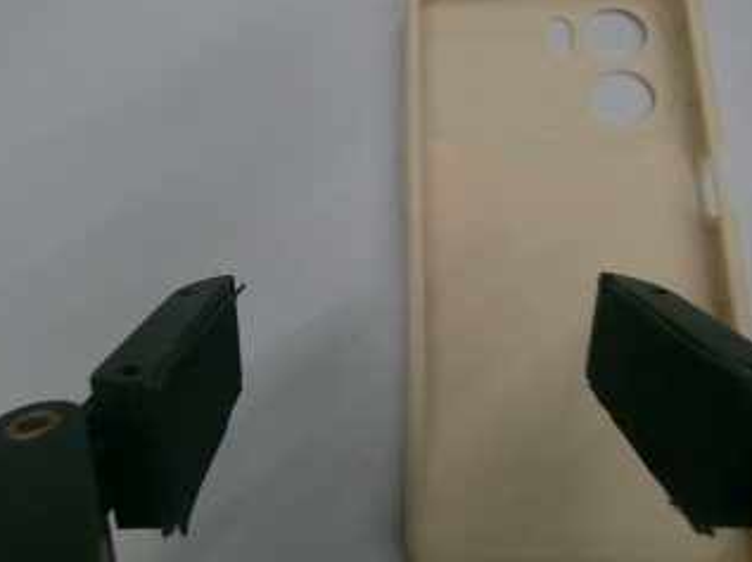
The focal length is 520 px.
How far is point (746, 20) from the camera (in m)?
0.152
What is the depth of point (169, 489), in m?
0.067
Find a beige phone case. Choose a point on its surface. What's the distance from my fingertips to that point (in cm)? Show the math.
Where the fingertips would meet: at (405, 311), depth: about 11.4 cm
Beige phone case: at (558, 195), depth: about 14.1 cm
Ahead = object depth - fingertip depth = 14.1 - 11.4 = 2.7 cm
Right of the fingertips: about 4.5 cm
Down from the fingertips: about -3.0 cm
Total distance = sqrt(ahead^2 + right^2 + down^2) = sqrt(2.7^2 + 4.5^2 + (-3.0)^2) = 6.0 cm
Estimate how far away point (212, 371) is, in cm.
8.3
